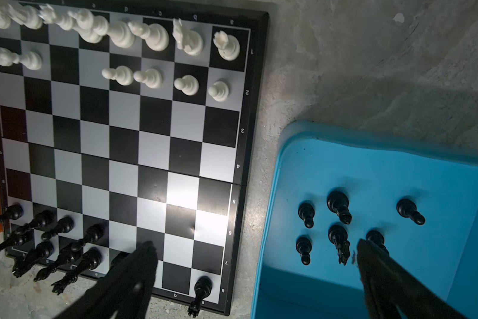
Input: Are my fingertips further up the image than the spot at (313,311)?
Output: yes
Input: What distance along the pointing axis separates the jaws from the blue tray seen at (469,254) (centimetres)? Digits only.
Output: 5.3
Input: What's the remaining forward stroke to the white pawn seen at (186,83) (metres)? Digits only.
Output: 0.106
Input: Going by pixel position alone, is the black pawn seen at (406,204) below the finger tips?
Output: no
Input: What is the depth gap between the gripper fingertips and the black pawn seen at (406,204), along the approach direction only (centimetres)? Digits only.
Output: 7.3
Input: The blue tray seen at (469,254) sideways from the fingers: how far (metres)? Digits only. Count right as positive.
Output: 0.194
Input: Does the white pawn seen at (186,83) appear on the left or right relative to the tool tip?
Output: left
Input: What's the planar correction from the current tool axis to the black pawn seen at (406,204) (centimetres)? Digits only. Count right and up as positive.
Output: [13.7, -4.5]
